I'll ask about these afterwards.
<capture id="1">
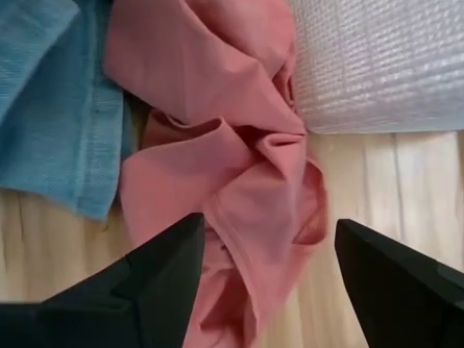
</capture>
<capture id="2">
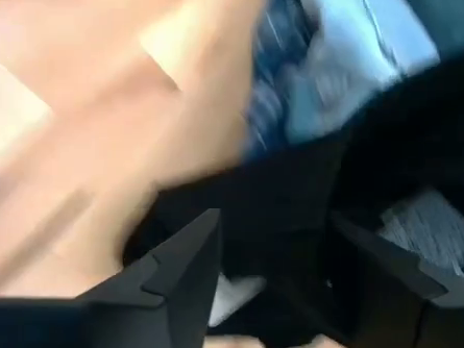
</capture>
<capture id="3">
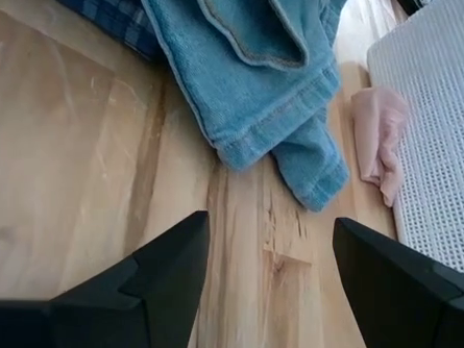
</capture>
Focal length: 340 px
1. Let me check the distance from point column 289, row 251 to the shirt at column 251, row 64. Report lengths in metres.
Around 0.096 m
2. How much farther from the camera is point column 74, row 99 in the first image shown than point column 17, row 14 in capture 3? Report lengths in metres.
0.034 m
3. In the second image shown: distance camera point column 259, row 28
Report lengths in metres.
Around 0.271 m
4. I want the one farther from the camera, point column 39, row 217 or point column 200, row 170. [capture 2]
Point column 200, row 170
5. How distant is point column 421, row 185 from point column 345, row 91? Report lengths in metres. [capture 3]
Around 0.105 m
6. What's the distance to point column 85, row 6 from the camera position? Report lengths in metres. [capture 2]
Around 0.202 m
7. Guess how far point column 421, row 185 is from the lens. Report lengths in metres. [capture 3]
Around 0.251 m
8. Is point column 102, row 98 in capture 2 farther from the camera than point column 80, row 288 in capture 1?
Yes
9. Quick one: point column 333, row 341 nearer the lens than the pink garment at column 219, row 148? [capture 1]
No
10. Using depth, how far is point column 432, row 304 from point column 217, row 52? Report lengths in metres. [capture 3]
Around 0.120 m
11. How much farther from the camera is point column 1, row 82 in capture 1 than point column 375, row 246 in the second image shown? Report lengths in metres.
0.035 m
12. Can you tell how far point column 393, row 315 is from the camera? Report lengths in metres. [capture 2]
Around 0.068 m
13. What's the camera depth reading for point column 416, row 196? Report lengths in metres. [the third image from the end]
Around 0.308 m
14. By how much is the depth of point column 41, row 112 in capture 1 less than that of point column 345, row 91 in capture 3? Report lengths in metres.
0.150 m
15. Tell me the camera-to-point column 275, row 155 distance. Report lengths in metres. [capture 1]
Around 0.149 m
